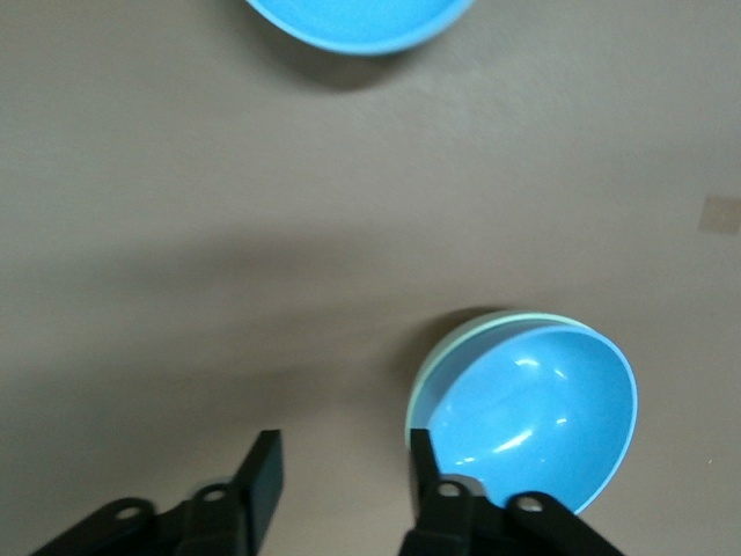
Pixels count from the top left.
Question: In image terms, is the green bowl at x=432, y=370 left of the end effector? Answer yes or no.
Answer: No.

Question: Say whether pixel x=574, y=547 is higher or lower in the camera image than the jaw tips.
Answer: Lower.

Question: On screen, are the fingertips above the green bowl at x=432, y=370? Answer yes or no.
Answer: No.

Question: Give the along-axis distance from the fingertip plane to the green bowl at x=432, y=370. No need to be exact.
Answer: 8 centimeters.

